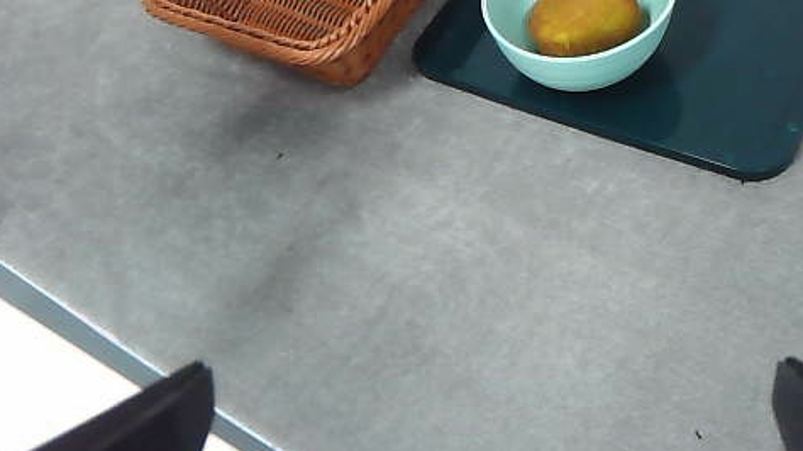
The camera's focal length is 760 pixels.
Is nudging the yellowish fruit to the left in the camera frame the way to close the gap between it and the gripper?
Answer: Yes
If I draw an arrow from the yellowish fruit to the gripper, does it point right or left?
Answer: Left
